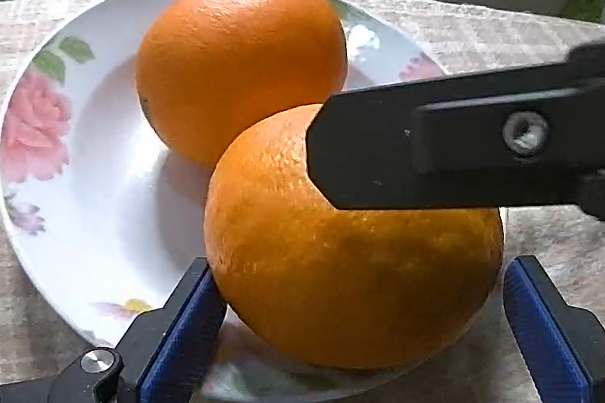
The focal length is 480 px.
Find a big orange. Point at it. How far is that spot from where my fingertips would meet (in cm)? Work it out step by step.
Where the fingertips would meet: pixel (367, 262), depth ~ 13.1 cm
Big orange: pixel (344, 289), depth ~ 8.7 cm
Forward = object depth - fingertip depth = 8.7 - 13.1 = -4.4 cm
Right of the fingertips ~ -0.4 cm
Down from the fingertips ~ -0.6 cm
Total distance = sqrt(forward**2 + right**2 + down**2) = sqrt((-4.4)**2 + (-0.4)**2 + (-0.6)**2) = 4.5 cm
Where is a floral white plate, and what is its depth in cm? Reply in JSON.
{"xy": [102, 212], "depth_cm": 13.3}
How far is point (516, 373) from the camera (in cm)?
15.6
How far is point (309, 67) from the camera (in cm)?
13.6
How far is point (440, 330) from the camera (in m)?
0.096
